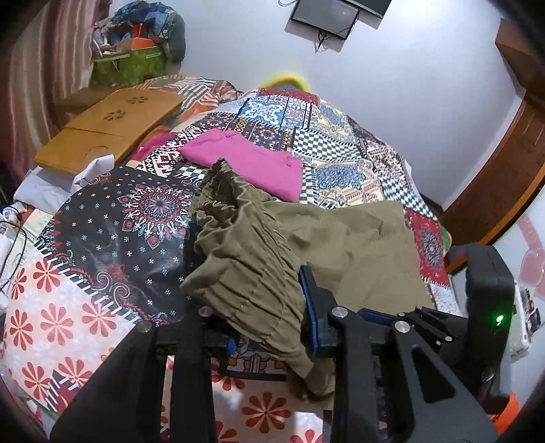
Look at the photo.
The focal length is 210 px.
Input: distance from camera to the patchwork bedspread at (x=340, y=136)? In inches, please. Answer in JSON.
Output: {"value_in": 24.7}
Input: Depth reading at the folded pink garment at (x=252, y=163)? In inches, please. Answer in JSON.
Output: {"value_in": 15.4}
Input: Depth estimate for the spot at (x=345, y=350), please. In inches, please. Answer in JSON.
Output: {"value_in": 2.3}
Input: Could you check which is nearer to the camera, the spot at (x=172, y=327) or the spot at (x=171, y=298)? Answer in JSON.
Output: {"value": "spot at (x=172, y=327)"}
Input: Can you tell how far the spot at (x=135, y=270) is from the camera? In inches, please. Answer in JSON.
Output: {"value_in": 7.0}
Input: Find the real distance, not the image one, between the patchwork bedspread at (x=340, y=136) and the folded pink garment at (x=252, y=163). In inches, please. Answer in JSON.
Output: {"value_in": 15.4}
